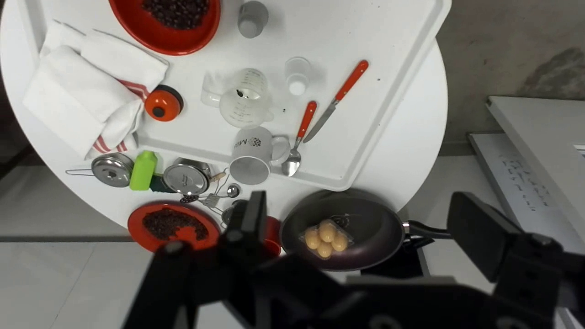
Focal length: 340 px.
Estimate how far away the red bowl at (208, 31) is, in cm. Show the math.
True size ≈ 15.0 cm
Edge pixels: (123, 27), (217, 27)
Apparent size = 217 − 123 = 94 px
Distance from the camera = focal length × true size / apparent size = 340 × 15.0 / 94 = 54.3 cm
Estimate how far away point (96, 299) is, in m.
1.151
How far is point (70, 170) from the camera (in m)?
0.827
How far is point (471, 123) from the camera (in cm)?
162.1
